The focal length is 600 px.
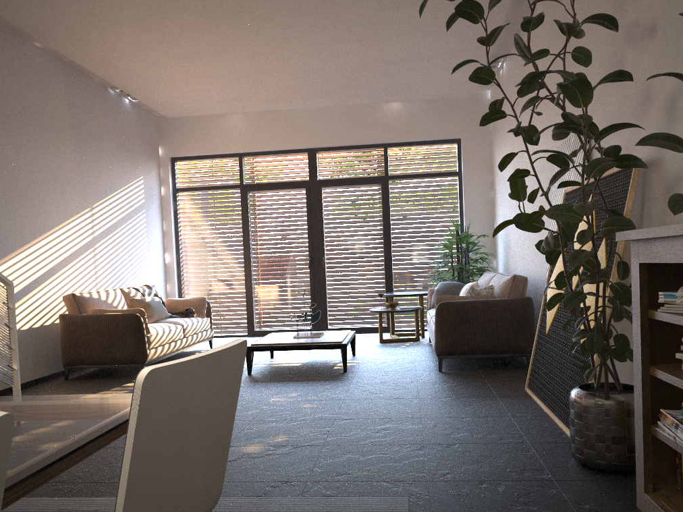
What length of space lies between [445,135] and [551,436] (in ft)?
20.5

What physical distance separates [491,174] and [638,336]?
6.81 m

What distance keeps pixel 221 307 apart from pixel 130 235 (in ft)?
6.39

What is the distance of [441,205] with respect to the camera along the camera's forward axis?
30.3 feet

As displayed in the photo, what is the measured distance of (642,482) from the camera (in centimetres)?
242

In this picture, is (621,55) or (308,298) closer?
(621,55)

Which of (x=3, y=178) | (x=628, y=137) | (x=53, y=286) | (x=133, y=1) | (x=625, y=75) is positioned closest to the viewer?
(x=625, y=75)

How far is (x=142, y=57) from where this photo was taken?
6605 millimetres

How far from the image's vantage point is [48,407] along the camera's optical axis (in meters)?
1.68

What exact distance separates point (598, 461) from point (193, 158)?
8.03m

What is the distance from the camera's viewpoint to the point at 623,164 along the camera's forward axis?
2698 mm

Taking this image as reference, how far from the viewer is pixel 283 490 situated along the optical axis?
9.34 feet

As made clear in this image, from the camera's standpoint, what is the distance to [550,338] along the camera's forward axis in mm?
4391

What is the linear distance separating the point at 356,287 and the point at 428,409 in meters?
5.13

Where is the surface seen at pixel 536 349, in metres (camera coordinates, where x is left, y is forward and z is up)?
(-1.56, 4.74, -0.75)

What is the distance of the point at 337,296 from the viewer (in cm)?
939

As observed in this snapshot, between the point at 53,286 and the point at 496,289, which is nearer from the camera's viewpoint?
the point at 496,289

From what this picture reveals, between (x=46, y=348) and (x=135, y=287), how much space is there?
1615 mm

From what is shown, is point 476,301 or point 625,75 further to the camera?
point 476,301

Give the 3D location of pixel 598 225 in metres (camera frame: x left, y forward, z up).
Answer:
(-1.62, 3.80, 0.19)

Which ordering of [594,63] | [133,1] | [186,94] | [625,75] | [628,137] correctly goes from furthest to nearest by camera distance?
1. [186,94]
2. [133,1]
3. [594,63]
4. [628,137]
5. [625,75]

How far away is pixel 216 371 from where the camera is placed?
126 cm

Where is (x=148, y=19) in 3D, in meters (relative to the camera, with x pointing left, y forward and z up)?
(1.78, 5.65, 2.18)
